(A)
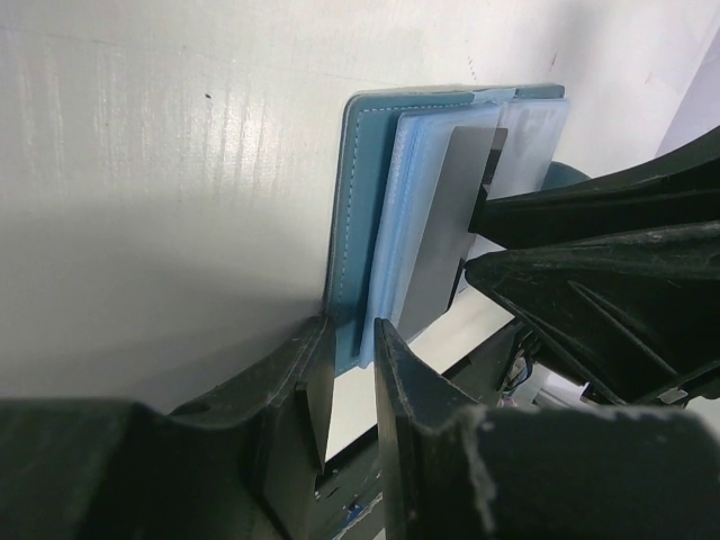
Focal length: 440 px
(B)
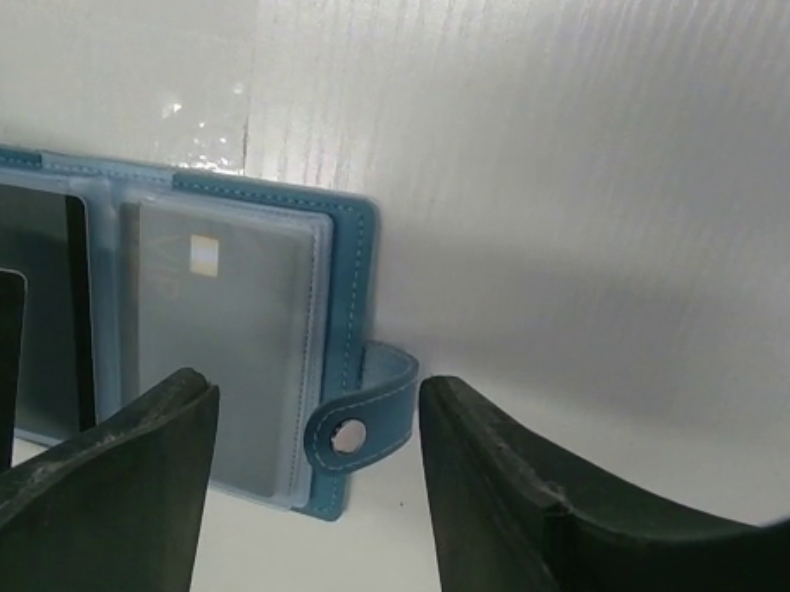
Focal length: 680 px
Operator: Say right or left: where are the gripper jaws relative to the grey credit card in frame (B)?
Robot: right
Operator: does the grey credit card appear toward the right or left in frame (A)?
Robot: right
